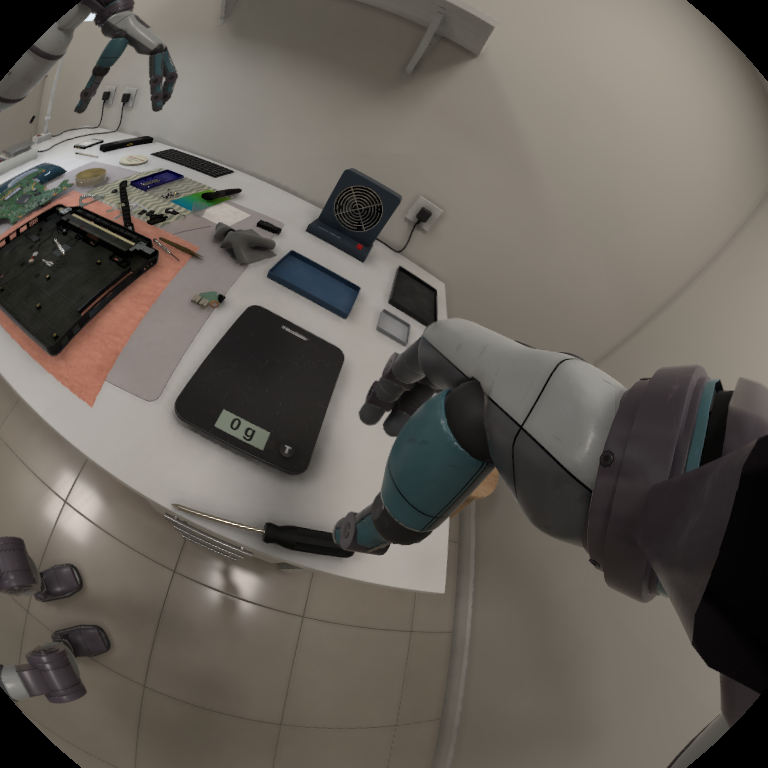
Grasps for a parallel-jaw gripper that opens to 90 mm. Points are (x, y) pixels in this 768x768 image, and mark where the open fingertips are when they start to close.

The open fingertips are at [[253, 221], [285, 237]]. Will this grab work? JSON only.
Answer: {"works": true}

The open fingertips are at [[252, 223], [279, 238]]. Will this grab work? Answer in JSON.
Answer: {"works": false, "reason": "slips"}

